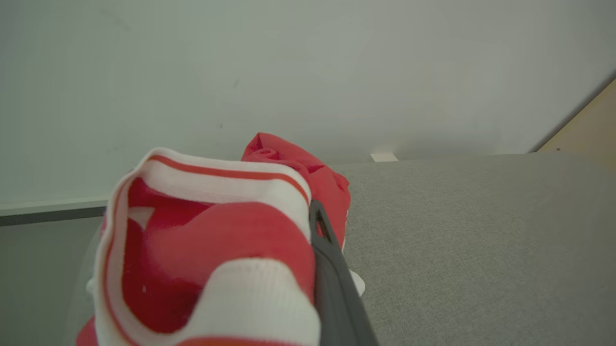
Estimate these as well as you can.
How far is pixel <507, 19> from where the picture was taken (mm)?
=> Estimated at 379 mm.
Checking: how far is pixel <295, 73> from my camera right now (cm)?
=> I'd estimate 38.7 cm.
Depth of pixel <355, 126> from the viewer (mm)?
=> About 501 mm from the camera.
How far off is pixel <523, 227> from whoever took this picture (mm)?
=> Approximately 251 mm.
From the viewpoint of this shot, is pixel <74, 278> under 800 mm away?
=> Yes.
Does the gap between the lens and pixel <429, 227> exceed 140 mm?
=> Yes.
